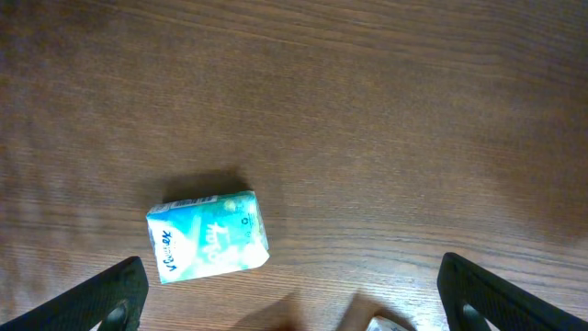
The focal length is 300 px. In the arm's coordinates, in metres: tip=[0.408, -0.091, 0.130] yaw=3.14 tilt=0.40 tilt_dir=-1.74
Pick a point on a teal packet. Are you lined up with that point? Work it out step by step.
Teal packet: at (209, 235)
Going straight down, the gripper lands at: (281, 198)
Gap right in the image ≈ -0.049 m
Gap up in the image ≈ -0.020 m
Image right, in the arm's axes = (cos(yaw), sin(yaw)) = (cos(3.14), sin(3.14)) = (-1.000, 0.002)
Image up, in the arm's axes = (-sin(yaw), cos(yaw)) = (-0.002, -1.000)
Move = gap right × image right + gap up × image up = -0.049 × (-1.000, 0.002) + (-0.020) × (-0.002, -1.000) = (0.049, 0.020) m
Goal = tip + move = (0.408, -0.091) + (0.049, 0.020) = (0.457, -0.071) m
Distance to move = √(0.049² + 0.020²) = 0.053 m
Lined up (within 0.02 m)? 0.053 ≥ 0.02, so no
